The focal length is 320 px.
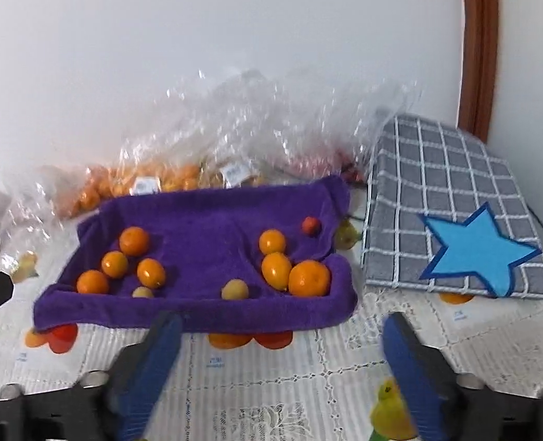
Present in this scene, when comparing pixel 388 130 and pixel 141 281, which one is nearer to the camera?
pixel 141 281

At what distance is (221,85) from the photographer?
53.2 cm

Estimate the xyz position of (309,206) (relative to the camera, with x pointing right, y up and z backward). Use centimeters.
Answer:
(5.1, 1.9, -43.0)

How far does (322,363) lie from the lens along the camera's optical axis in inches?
10.38

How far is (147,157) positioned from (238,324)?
1.216 feet

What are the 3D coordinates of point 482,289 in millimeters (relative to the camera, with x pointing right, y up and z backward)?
(225, -73, -282)

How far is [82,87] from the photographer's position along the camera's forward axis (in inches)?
19.95

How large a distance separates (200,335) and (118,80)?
48.5cm

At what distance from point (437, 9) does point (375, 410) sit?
0.668 metres

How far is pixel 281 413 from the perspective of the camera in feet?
0.750

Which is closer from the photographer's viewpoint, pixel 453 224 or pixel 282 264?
pixel 282 264

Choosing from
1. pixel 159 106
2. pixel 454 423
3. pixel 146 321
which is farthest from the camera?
pixel 159 106

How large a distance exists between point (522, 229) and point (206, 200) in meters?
0.444

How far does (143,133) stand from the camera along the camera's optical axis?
0.531 m

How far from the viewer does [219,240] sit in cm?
41.1

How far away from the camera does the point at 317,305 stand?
0.280m

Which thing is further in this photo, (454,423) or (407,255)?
(407,255)

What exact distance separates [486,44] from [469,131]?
19.8 cm

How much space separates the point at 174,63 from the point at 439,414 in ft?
1.969

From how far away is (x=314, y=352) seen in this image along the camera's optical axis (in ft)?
0.903

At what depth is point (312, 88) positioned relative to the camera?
0.400m

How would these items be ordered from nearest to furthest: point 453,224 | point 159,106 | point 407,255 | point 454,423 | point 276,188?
point 454,423 → point 407,255 → point 453,224 → point 276,188 → point 159,106

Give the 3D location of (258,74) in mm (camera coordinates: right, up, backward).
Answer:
(-24, 262, -533)
